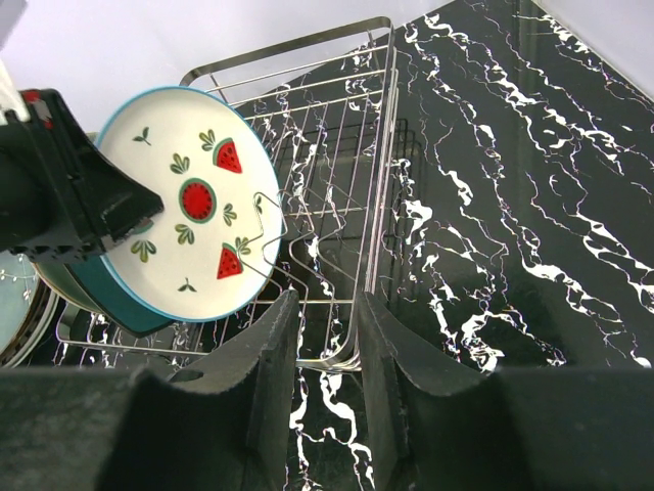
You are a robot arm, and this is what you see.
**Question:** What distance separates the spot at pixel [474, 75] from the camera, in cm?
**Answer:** 51.7 cm.

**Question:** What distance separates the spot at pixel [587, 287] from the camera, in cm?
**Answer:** 33.8 cm.

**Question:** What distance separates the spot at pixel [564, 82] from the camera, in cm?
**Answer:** 45.7 cm.

